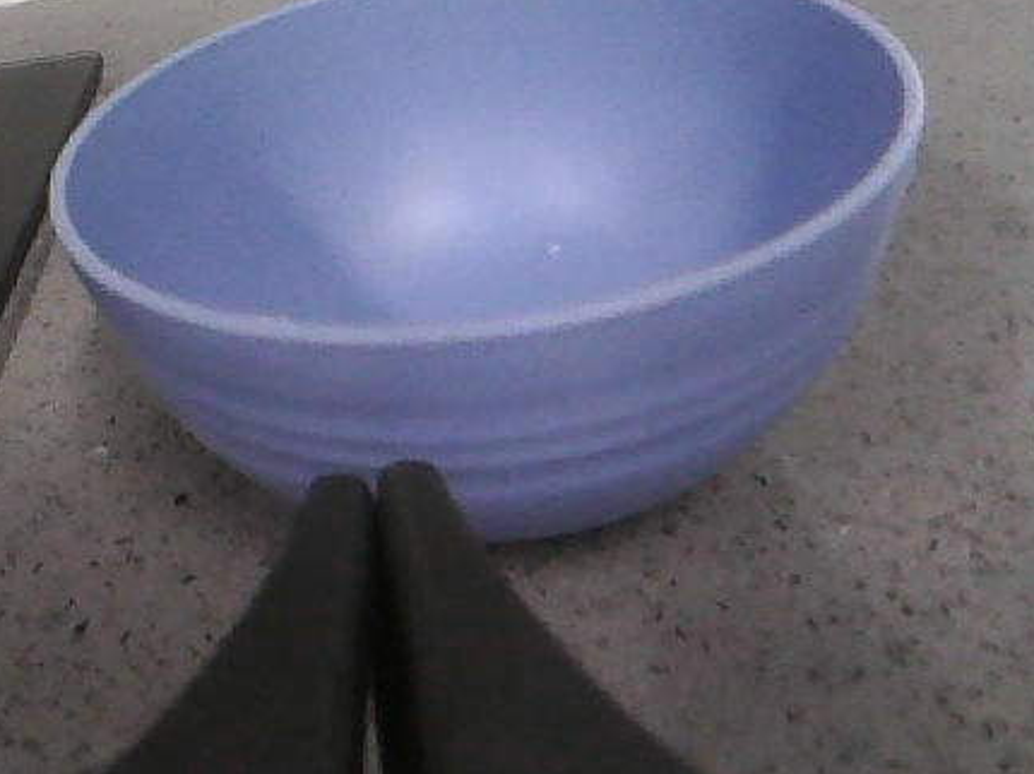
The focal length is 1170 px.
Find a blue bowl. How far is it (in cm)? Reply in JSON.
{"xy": [532, 227], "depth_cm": 28.6}
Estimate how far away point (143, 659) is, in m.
0.205
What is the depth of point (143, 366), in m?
0.190
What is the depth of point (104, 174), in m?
0.228
